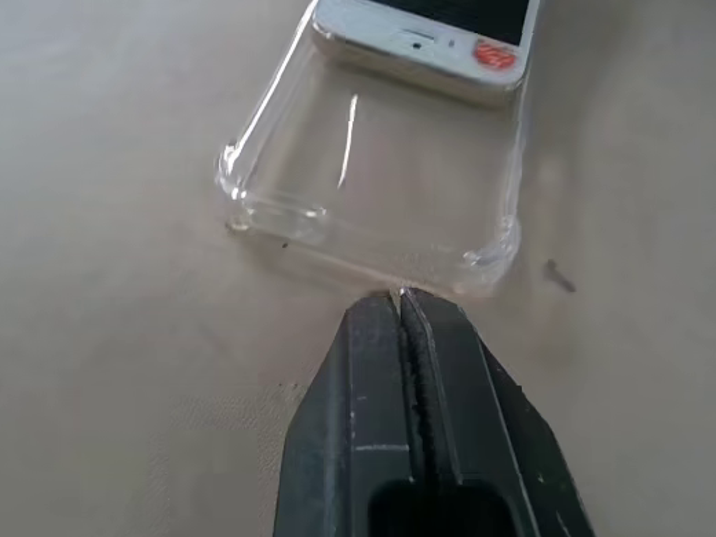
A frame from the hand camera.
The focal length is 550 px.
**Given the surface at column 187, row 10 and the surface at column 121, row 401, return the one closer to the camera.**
The surface at column 121, row 401

